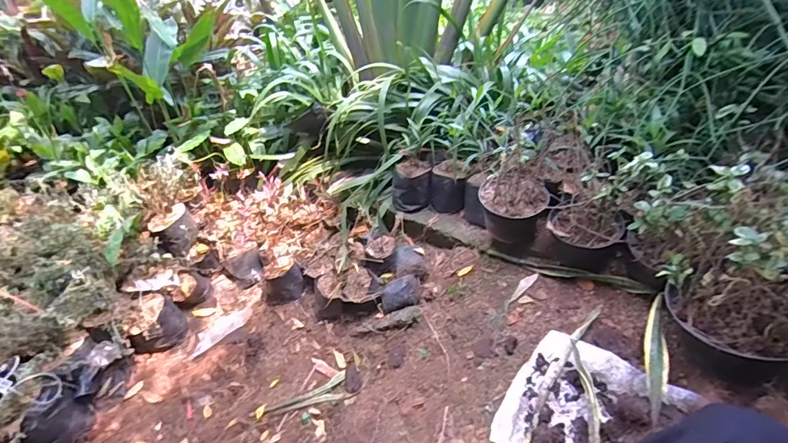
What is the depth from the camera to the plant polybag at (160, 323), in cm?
136.8
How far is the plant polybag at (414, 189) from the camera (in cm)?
143.0
